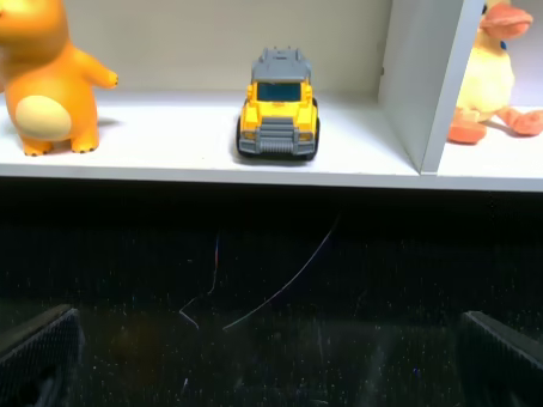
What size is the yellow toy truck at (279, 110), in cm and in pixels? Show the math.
Actual size ≈ 7.9 cm
Opposite edges: (276, 155), (284, 50)
Size in the image = √((284 - 276)² + (155 - 50)²) = 105 px
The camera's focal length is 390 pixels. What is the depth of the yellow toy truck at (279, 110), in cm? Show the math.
Distance from the camera = focal length · actual size / size in the image = 390 · 7.9 / 105 = 29.3 cm
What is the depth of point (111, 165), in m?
0.308
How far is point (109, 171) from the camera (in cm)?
30.9
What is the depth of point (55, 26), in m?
0.275
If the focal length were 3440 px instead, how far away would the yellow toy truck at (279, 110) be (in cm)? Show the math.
Distance from the camera = focal length · actual size / size in the image = 3440 · 7.9 / 105 = 258.8 cm
